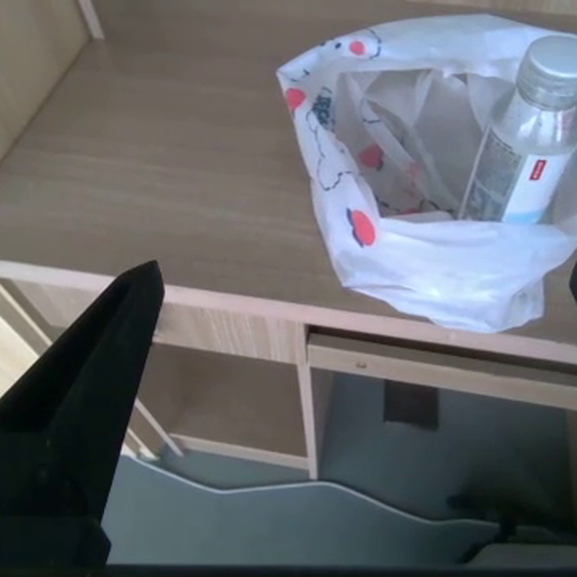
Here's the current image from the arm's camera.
1. Measuring x from the photo's centre, increasing to the left, is the bottle at (537, 117)'s horizontal error negative or positive?
negative
2. If this photo were printed and then turned round through a half circle, which side would the bottle at (537, 117) be on, right or left?
left
